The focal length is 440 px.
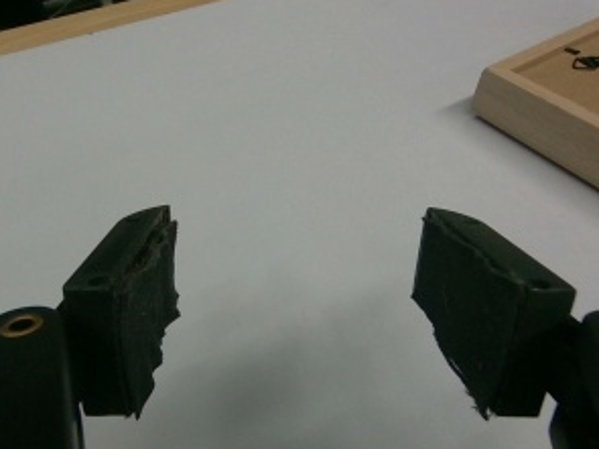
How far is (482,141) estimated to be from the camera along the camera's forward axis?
0.816ft

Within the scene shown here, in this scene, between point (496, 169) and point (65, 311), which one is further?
point (496, 169)

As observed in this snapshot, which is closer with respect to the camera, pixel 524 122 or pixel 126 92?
pixel 524 122

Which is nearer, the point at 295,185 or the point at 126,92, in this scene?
the point at 295,185

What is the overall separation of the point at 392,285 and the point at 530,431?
6.6cm

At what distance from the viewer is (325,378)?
0.158m

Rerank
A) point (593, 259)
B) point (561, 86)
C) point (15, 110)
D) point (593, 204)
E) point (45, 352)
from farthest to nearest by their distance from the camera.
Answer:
1. point (15, 110)
2. point (561, 86)
3. point (593, 204)
4. point (593, 259)
5. point (45, 352)

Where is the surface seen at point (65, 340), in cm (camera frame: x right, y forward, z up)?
(-3.5, 6.2, -1.7)

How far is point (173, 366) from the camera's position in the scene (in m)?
0.158

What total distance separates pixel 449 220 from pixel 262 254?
0.354 feet

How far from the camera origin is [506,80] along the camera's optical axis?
9.38 inches

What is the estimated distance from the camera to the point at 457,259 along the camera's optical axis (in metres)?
0.091

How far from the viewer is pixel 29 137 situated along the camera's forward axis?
0.803 ft

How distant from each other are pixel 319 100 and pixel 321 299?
0.462 ft

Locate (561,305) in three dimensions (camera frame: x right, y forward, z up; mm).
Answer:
(41, 74, -13)

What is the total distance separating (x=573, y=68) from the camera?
0.249 metres

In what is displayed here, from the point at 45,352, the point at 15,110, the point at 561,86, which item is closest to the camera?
the point at 45,352

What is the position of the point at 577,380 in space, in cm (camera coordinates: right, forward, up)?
(4.1, 7.0, -2.4)

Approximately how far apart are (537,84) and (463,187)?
0.070m

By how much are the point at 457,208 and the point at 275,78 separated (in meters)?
0.146

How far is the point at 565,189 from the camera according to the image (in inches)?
8.85

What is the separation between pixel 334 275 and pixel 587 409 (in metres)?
0.124

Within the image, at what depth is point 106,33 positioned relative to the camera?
0.332 metres
